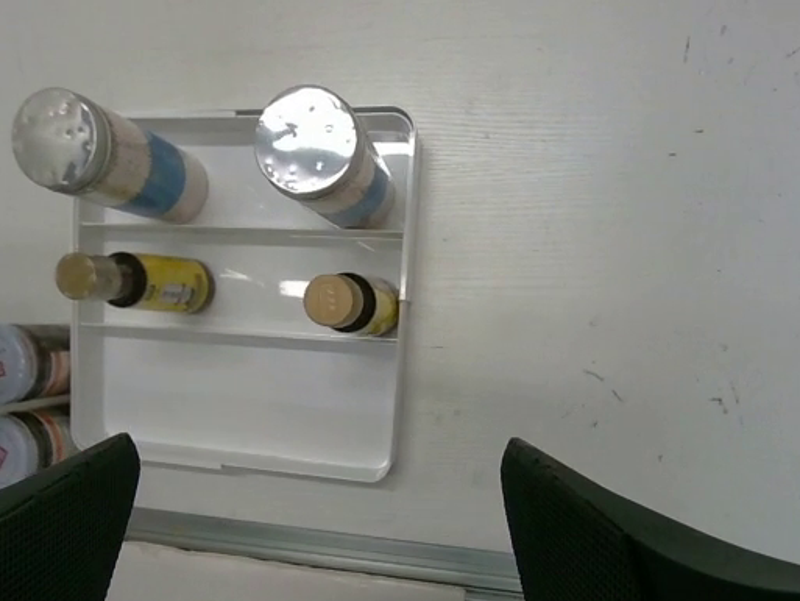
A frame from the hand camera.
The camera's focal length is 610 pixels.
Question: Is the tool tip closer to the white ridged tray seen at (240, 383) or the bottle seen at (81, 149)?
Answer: bottle

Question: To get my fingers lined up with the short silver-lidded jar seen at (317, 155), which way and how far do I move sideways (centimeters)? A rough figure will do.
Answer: 1 left

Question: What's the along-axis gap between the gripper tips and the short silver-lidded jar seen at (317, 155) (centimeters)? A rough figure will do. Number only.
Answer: 22

